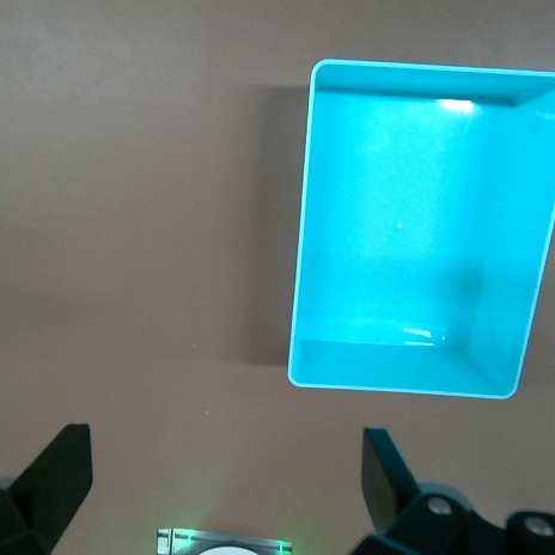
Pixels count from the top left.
in-plane offset from the tool axis to the rectangular turquoise plastic bin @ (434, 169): 21.0 cm right, 13.1 cm up
the rectangular turquoise plastic bin approach-axis distance ahead of gripper: 37.2 cm
